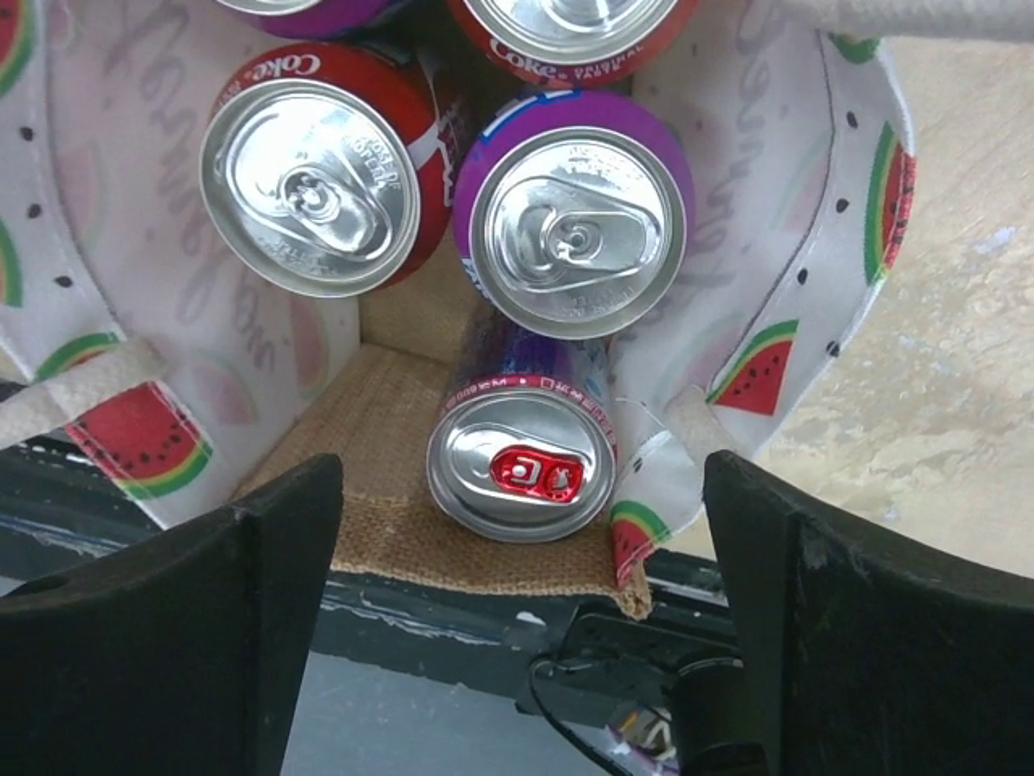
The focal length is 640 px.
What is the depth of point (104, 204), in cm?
16.9
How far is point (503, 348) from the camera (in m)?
0.18
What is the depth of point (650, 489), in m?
0.17
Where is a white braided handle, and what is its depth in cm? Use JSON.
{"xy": [49, 404], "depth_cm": 15.5}
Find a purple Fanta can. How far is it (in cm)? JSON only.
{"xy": [575, 202], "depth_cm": 15.3}
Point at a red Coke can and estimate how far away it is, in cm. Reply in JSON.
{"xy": [335, 144], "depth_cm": 14.9}
